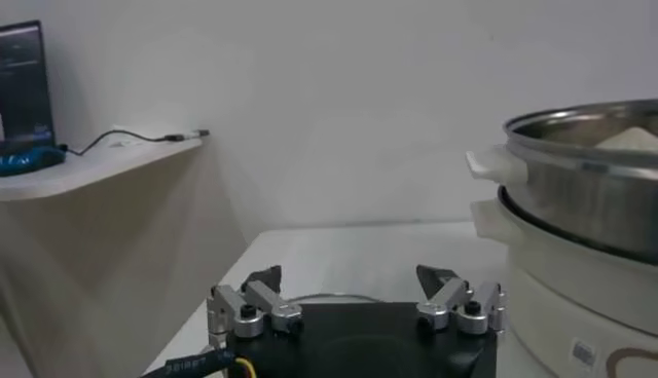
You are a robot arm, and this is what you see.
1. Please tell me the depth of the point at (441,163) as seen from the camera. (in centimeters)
63.0
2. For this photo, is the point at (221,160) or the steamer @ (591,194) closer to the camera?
steamer @ (591,194)
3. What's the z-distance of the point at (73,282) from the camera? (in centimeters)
87.7
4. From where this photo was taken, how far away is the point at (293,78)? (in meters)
0.626
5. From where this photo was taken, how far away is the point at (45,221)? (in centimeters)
82.6
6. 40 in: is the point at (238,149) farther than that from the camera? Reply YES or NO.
NO
